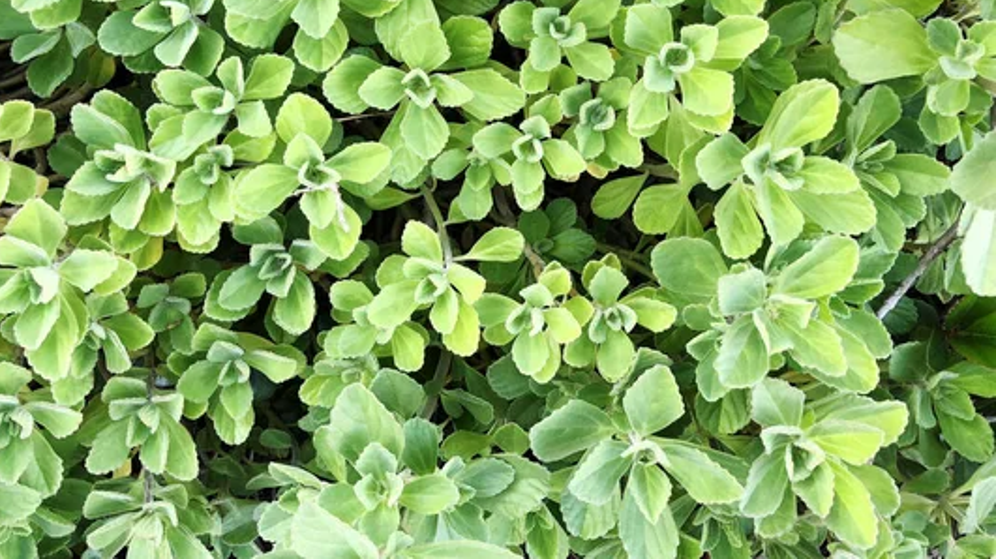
narrower than 1 centimetre, the green leaf at (884,45)? Yes or no?
No.
What is the maximum extent of the rosette of leaves at (773,314) in cm? Don't use digits.
Seven centimetres.
What is the distance between the green leaf at (884,45) and the rosette of leaves at (773,314), measured point to point in cm? Don't use digits.
Nine centimetres.
